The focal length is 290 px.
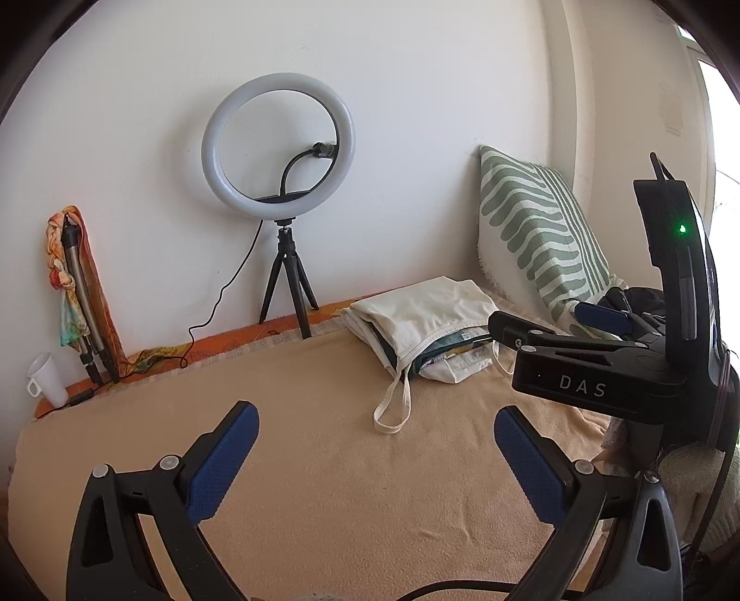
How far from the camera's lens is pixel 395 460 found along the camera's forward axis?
0.946 feet

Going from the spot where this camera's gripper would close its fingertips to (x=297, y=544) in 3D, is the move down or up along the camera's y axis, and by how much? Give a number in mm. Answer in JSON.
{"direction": "down", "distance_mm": 173}

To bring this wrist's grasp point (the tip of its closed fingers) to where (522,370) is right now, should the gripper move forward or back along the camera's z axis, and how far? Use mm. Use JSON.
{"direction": "back", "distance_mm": 25}

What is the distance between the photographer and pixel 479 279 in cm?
83.9

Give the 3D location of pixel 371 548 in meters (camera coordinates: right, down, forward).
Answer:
(-0.002, 0.208, 0.199)

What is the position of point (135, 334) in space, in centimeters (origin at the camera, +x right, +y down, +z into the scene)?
(-46.5, 2.5, 40.9)

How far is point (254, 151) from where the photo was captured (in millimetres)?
406

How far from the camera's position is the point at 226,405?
0.349 metres

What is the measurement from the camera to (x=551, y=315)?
0.616 metres

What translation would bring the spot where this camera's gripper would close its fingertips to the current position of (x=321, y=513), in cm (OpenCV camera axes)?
(-5.1, 15.5, 9.9)

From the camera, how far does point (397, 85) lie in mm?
475

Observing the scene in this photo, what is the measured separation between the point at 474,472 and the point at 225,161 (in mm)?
589

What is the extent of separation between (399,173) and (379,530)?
658 millimetres

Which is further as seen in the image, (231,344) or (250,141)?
(231,344)

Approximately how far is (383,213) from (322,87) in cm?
33.3

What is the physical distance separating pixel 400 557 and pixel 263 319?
49.6cm

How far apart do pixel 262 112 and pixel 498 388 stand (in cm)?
60.2

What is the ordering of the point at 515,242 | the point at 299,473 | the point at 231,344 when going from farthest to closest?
the point at 515,242 > the point at 231,344 > the point at 299,473

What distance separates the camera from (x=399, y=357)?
37.7 cm

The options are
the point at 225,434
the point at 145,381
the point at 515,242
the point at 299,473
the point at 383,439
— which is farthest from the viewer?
the point at 515,242

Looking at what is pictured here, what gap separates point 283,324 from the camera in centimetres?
56.0

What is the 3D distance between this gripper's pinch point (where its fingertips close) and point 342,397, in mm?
257

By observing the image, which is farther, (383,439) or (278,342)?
(278,342)

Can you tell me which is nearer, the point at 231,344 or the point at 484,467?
the point at 484,467

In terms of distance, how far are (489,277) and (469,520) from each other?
2.142 ft

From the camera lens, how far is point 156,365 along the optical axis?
16.32 inches

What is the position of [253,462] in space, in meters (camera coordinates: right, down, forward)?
(-0.137, 0.162, 0.275)
